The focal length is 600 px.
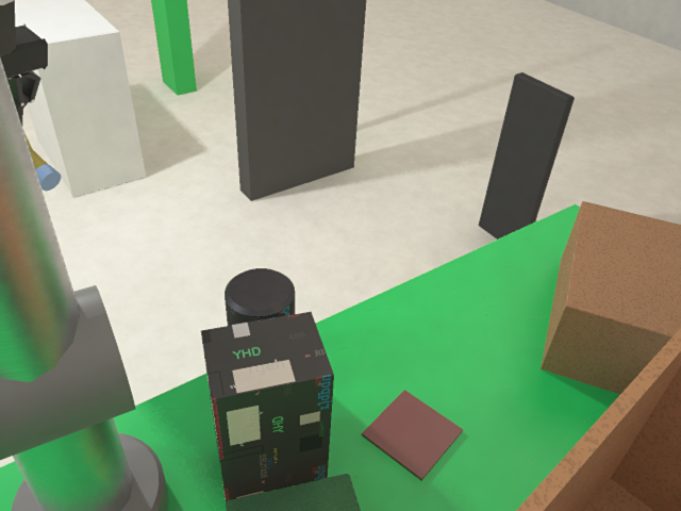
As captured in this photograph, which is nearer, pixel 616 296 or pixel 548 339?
pixel 616 296

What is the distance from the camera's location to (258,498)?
506 mm

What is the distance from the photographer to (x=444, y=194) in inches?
91.19

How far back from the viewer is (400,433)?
58.7 cm

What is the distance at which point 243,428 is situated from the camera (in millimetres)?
458

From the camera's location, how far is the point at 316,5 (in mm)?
1917

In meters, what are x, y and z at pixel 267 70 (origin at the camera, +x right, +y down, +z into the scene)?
(-0.235, -0.596, 1.945)

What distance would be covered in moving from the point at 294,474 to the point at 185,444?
11.9 cm

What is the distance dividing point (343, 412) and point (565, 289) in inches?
10.74

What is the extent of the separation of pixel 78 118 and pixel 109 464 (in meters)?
1.838

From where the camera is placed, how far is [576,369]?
646 millimetres

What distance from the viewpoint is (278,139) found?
6.974ft

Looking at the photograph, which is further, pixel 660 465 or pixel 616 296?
pixel 616 296

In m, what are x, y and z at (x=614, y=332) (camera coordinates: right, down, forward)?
(0.273, 0.077, 0.599)

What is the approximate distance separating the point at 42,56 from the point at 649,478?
82.4 cm

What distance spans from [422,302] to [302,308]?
1.088 meters

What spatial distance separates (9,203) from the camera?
0.986 feet

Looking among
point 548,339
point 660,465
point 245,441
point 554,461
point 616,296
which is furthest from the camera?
point 548,339

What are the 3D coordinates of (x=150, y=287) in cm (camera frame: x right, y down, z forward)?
(-57.8, 9.9, 183.4)

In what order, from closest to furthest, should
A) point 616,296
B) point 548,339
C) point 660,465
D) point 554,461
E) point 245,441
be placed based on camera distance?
point 245,441
point 660,465
point 554,461
point 616,296
point 548,339

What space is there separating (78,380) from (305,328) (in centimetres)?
17.7

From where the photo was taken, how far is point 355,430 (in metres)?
0.592
